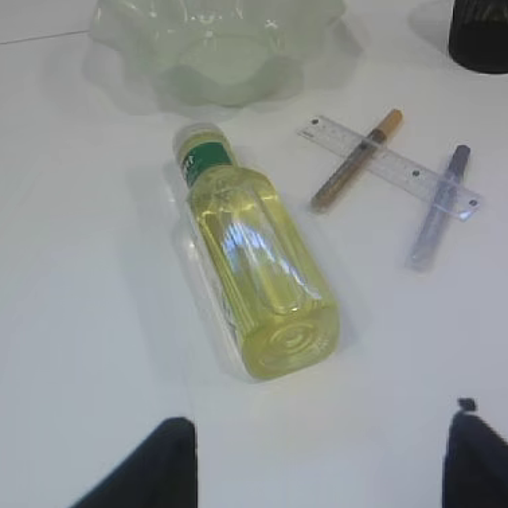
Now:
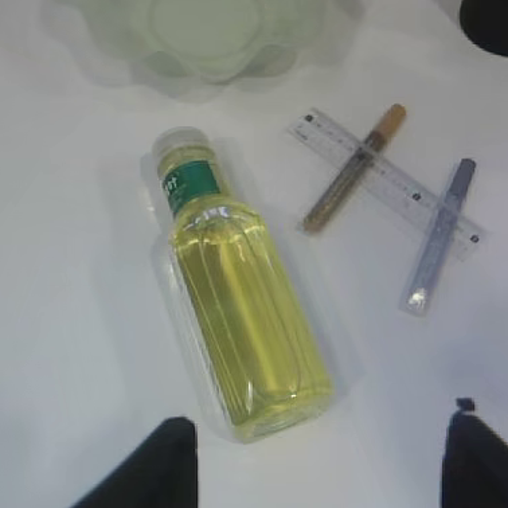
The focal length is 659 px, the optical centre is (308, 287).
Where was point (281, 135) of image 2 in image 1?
[290, 140]
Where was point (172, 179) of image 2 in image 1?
[189, 158]
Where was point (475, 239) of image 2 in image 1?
[473, 203]
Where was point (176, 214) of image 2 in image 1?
[192, 185]
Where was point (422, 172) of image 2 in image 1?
[422, 157]
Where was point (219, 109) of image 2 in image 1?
[235, 125]
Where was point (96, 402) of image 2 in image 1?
[116, 352]
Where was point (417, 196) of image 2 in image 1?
[417, 173]
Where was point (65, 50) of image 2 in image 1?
[102, 91]
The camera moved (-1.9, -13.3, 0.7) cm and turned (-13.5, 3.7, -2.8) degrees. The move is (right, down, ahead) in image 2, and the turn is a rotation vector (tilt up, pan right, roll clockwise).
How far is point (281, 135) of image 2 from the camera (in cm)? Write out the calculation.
Match in image 1: (290, 140)
Lens distortion: small
With the camera's turn undone = (290, 140) rotated by (13.5, -3.7, 2.8) degrees = (256, -38)
Shift in y = -38 - 135 = -173 px
Pixels from centre = -38 - 287 = -325 px
Depth = (focal length × move down - pixels from centre × move ahead) / shift = (659 × (-13.3) - (-325) × 0.7) / (-173) = (-8764.7 - (-227.5)) / (-173) = -8537.2 / (-173) = 49.3 cm
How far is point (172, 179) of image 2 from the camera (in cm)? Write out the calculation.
Match in image 1: (189, 158)
Lens distortion: small
With the camera's turn undone = (189, 158) rotated by (13.5, -3.7, 2.8) degrees = (144, -25)
Shift in y = -25 - 179 = -204 px
Pixels from centre = -25 - 287 = -312 px
Depth = (focal length × move down - pixels from centre × move ahead) / shift = (659 × (-13.3) - (-312) × 0.7) / (-204) = (-8764.7 - (-218.4)) / (-204) = -8546.3 / (-204) = 41.9 cm
